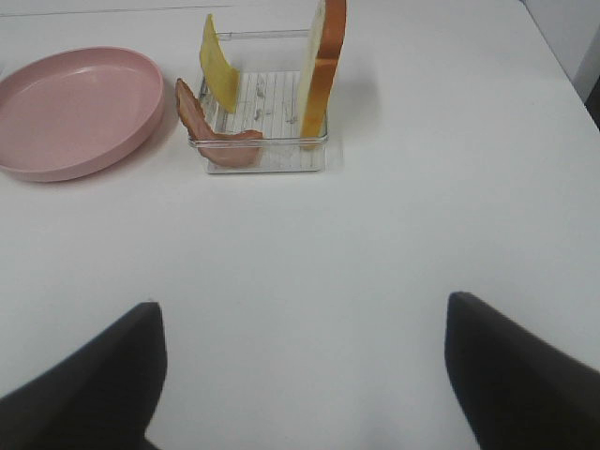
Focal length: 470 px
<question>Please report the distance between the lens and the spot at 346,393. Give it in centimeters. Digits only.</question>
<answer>33.4</answer>
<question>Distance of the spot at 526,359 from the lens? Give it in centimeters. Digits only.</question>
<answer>8.5</answer>
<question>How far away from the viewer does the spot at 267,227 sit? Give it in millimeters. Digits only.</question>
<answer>432</answer>
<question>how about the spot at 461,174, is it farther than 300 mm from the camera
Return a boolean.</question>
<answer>True</answer>
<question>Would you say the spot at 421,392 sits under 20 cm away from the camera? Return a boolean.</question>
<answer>False</answer>
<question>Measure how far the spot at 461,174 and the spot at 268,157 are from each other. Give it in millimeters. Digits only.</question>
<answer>190</answer>
